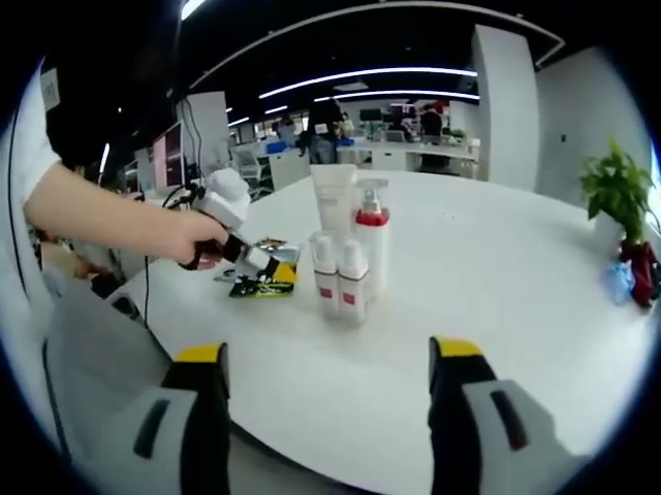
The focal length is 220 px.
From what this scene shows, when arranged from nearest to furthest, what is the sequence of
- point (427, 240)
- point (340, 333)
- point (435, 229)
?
point (340, 333), point (427, 240), point (435, 229)

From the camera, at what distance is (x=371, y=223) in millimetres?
247

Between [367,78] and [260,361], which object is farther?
[367,78]

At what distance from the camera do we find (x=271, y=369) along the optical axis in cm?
21.6

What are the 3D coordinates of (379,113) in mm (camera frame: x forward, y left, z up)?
(4242, -1174, 3062)

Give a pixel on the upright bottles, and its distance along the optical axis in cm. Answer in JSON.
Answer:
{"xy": [347, 258], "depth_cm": 22.2}

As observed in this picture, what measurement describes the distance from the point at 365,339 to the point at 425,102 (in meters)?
5.773

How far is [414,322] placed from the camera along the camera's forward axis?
255mm

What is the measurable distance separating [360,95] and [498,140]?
392.2 cm

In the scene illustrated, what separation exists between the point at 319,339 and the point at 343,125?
256.2 cm

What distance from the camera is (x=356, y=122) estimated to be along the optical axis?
4.720 m

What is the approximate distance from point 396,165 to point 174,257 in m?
2.345

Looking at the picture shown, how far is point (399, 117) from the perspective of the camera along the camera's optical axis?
3.877 meters

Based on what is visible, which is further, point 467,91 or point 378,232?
point 467,91

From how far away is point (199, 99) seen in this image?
3198 mm

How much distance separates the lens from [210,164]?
379.6 centimetres

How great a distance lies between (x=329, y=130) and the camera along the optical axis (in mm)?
2173

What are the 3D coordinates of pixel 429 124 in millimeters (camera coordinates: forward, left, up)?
(3221, -1848, 2249)
